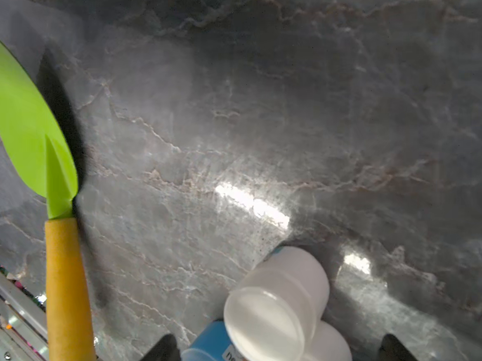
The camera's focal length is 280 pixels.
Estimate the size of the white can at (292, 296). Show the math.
Real size ≈ 4.5 cm
Edge pixels: (240, 352), (321, 266)
Apparent size = √((321 − 240)² + (352 − 266)²) = 118 px
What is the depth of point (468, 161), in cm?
9.0
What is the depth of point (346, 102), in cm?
10.1
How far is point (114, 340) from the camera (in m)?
0.21
